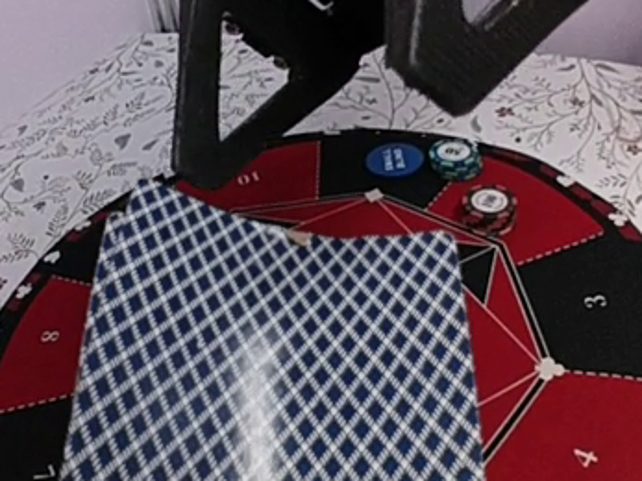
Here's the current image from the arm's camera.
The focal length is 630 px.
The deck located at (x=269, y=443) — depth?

Its depth is about 8.2 centimeters.

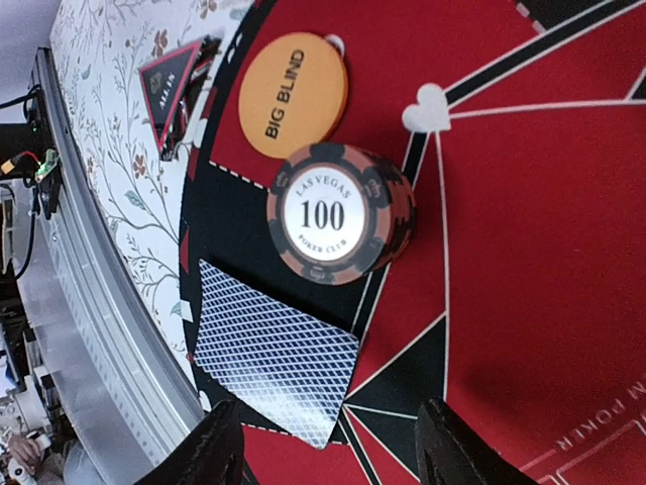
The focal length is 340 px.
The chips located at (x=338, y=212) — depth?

Its depth is about 9.1 centimeters.

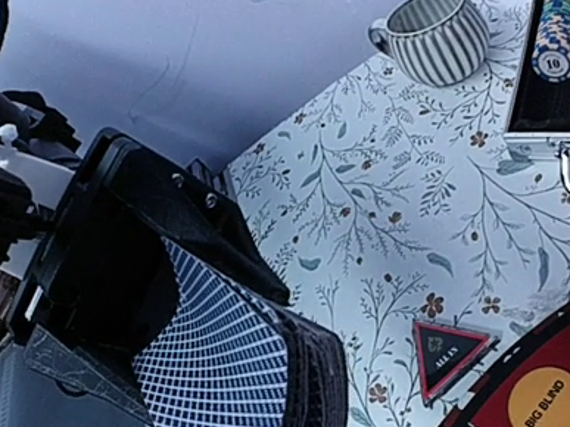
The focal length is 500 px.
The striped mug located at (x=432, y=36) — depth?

Its depth is about 43.0 centimeters.

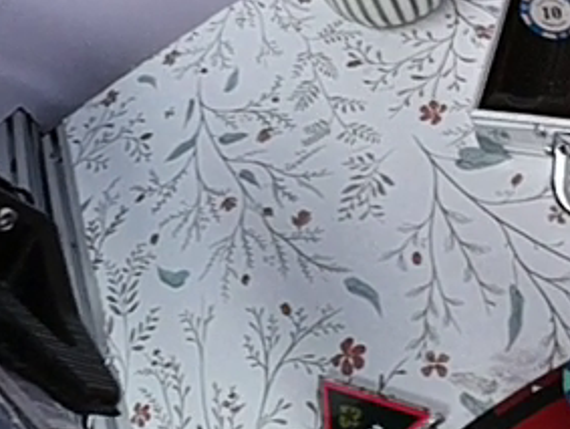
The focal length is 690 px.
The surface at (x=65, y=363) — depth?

Its depth is about 12.5 centimeters.

